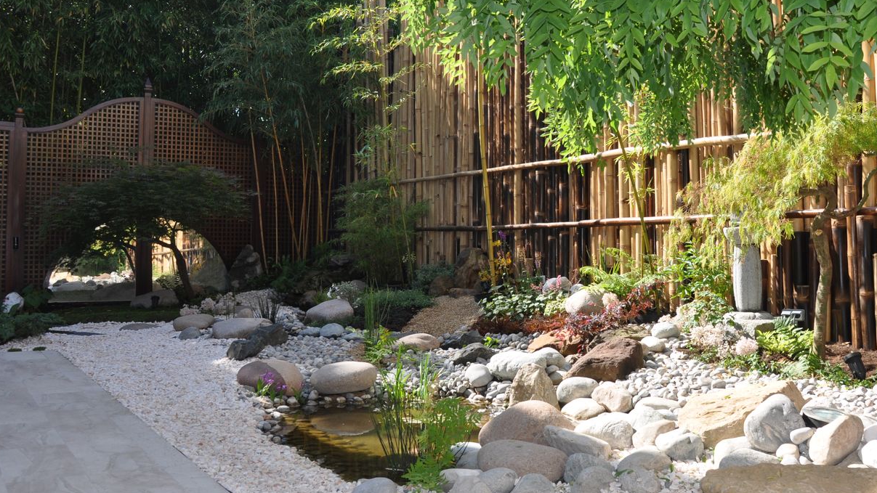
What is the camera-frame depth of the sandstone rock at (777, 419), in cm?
357.6
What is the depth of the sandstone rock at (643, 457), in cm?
333.2
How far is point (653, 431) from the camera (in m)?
3.904
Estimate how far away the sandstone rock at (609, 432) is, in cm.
398.8
